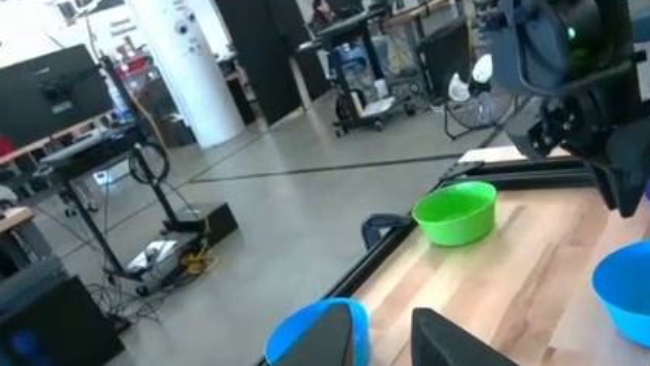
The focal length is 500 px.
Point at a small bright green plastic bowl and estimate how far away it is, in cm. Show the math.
Pixel: (450, 222)
Opposite edges: (420, 227), (494, 203)
Size in pixels = sqrt((494 - 420)**2 + (227 - 203)**2) = 78 px
Physical size ~ 10.2 cm
Depth = focal length * physical size / size in pixels = 500 * 10.2 / 78 = 65.4 cm
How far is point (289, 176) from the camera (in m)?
4.309
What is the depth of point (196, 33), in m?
4.948
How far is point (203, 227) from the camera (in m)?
3.441
